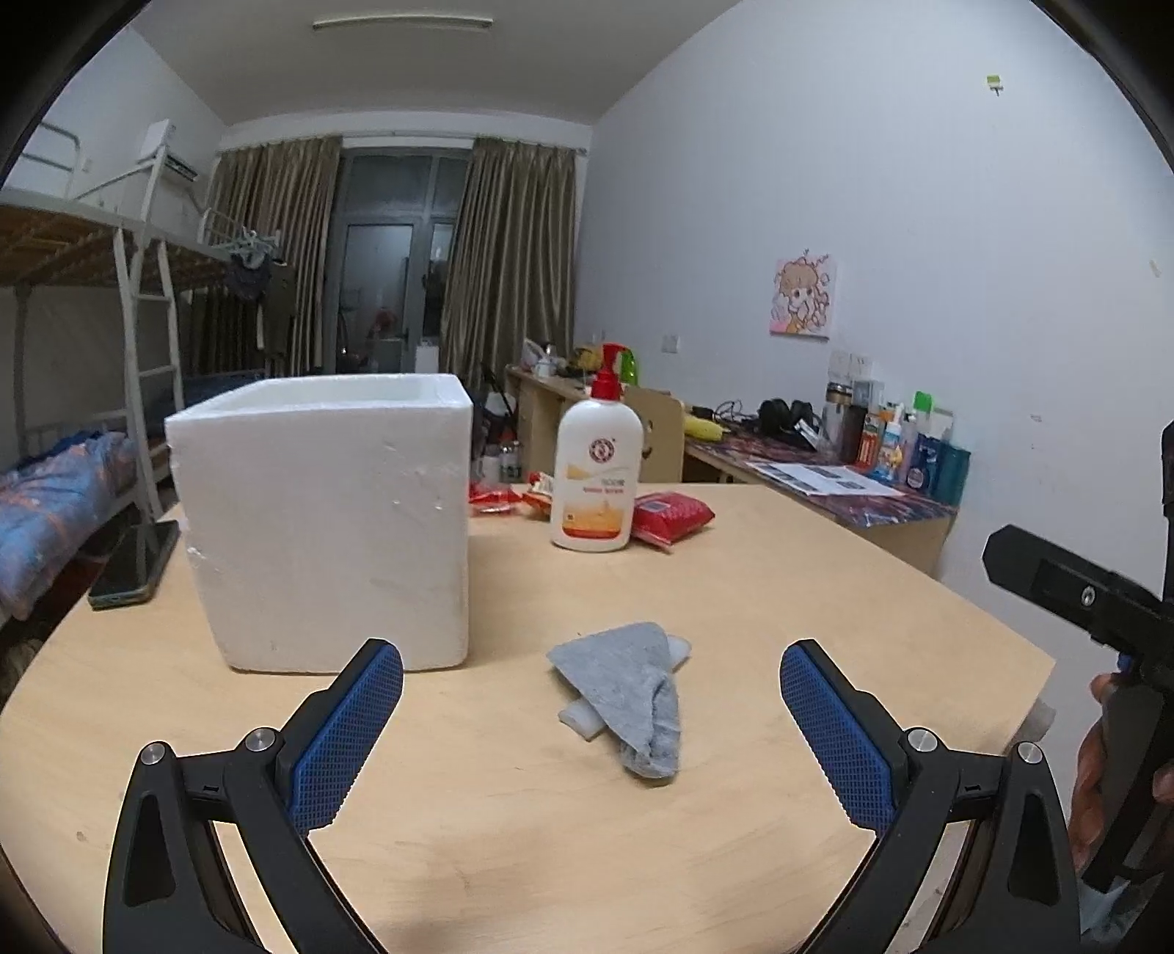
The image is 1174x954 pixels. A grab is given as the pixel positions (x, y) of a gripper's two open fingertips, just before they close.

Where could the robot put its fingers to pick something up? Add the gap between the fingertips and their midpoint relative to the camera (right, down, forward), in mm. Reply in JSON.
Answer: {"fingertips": [[559, 706], [682, 668]], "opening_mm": 86, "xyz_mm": [21, 104, 253]}

